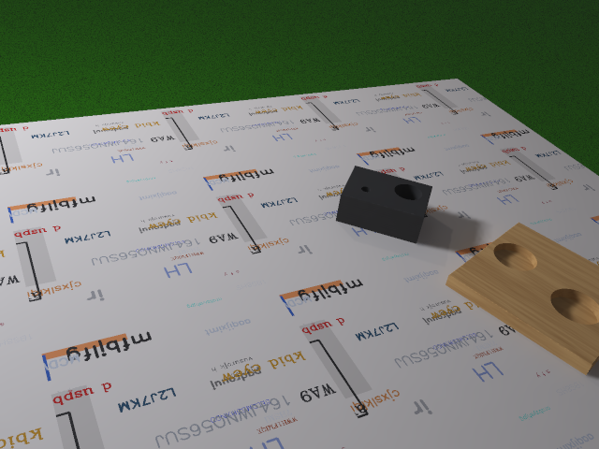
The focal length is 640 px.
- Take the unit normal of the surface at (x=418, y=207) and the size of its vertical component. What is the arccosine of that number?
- 0°
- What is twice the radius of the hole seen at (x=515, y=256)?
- 1.5 inches
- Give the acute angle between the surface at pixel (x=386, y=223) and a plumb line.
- 0°
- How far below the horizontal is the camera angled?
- 36°
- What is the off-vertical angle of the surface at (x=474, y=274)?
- 90°
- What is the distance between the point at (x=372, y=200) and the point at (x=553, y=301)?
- 6.7 inches
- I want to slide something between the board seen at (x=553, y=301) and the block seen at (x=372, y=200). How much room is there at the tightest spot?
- 1.9 inches
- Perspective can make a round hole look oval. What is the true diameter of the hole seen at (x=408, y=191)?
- 1.0 inches
